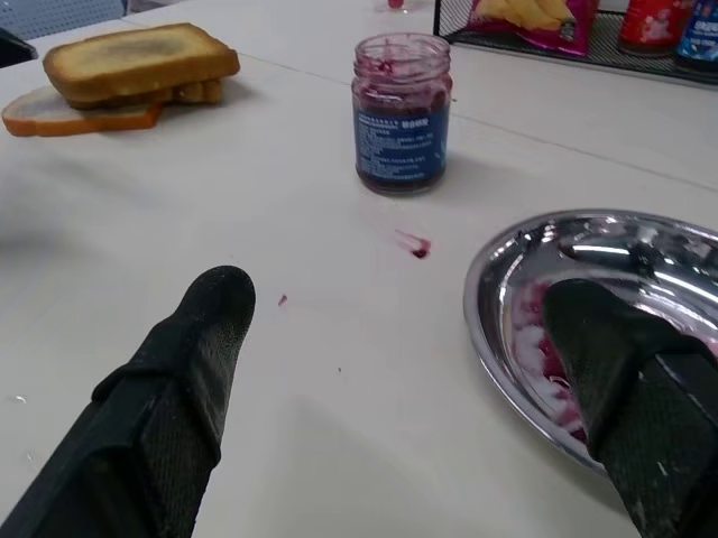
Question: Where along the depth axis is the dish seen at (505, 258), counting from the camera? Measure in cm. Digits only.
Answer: 20.9

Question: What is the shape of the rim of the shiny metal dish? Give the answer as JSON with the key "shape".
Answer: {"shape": "round"}

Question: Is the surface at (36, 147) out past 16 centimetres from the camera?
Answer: Yes.

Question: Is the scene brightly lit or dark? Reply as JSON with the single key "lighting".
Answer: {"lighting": "bright"}

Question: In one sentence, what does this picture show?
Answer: Two black gripper fingers are over a white table that holds slices of bread, a jar with dark red residue, a smeared metal dish, and a black mesh tray of packaged items.

